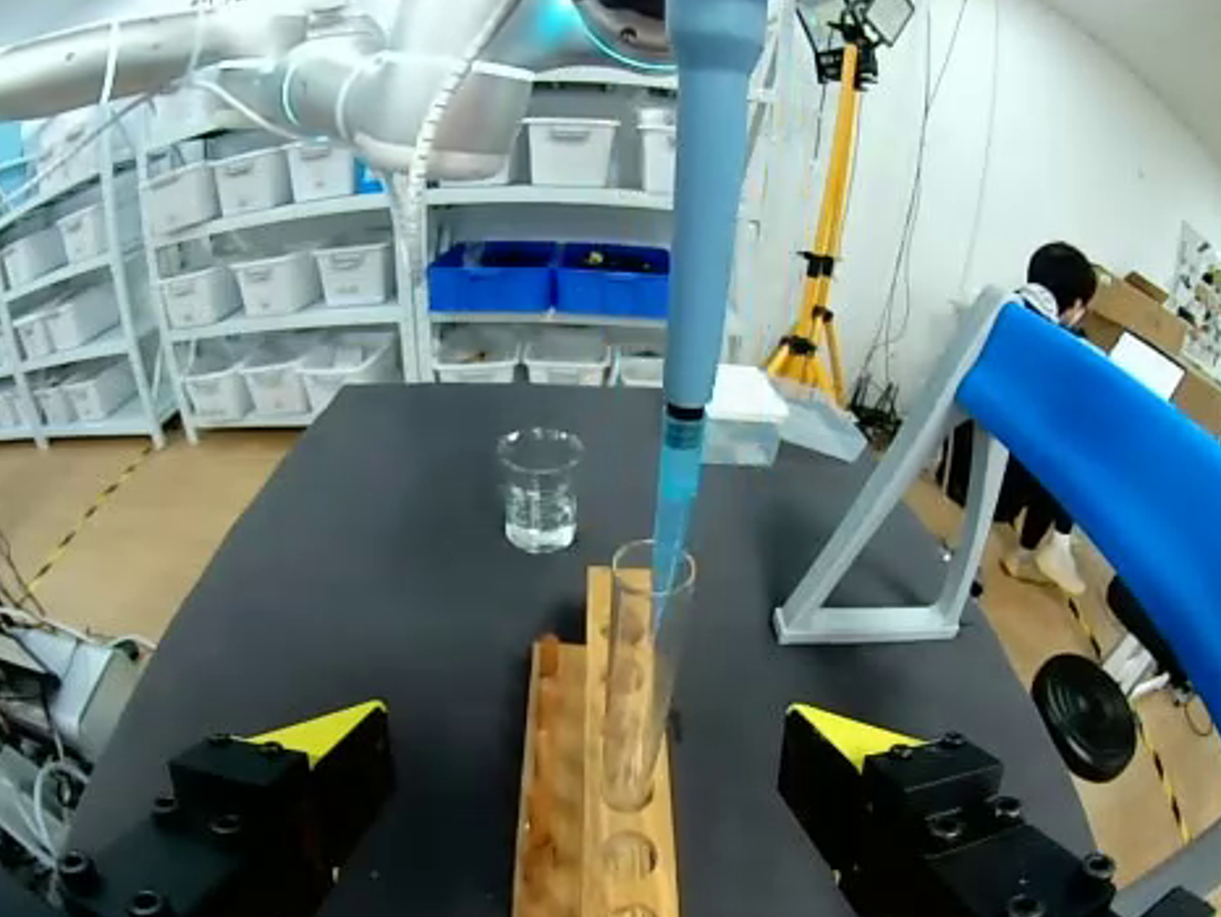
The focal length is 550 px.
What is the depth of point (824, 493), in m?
0.539
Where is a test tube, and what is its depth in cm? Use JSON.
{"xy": [645, 611], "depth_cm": 13.0}
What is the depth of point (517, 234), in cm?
207.7
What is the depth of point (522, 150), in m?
1.509
